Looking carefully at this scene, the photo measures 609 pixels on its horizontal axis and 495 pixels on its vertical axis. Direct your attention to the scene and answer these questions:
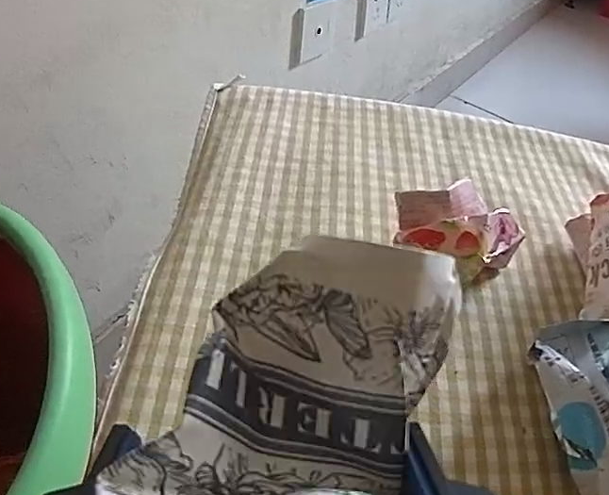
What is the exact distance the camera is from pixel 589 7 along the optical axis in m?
2.218

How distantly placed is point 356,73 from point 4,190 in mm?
664

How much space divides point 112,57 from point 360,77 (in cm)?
56.5

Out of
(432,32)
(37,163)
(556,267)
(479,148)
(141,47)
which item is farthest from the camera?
(432,32)

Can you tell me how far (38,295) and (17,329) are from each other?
0.078 meters

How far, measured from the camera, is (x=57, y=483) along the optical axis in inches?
7.40

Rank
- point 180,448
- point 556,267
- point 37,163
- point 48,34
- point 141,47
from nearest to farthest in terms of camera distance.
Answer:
1. point 180,448
2. point 556,267
3. point 48,34
4. point 37,163
5. point 141,47

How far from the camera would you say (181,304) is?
11.16 inches

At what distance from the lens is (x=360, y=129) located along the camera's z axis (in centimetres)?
41.2

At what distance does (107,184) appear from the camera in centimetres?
60.8

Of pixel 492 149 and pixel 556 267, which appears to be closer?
pixel 556 267

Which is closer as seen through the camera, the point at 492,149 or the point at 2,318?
the point at 2,318

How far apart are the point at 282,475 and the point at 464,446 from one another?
171 mm

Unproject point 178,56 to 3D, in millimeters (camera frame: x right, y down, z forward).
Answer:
(-136, -214, 610)

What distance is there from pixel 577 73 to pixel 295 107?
1590mm

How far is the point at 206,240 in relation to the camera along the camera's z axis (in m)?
0.317

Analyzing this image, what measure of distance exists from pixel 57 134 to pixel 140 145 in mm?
121

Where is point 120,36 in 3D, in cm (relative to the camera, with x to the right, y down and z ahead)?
(-17.8, -21.1, 52.6)

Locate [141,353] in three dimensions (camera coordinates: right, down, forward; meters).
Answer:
(-0.076, 0.049, 0.261)

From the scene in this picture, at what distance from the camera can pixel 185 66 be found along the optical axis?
0.626 m

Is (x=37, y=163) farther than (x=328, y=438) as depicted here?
Yes

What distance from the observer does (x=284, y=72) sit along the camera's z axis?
2.611ft

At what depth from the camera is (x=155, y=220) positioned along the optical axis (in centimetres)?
70.6
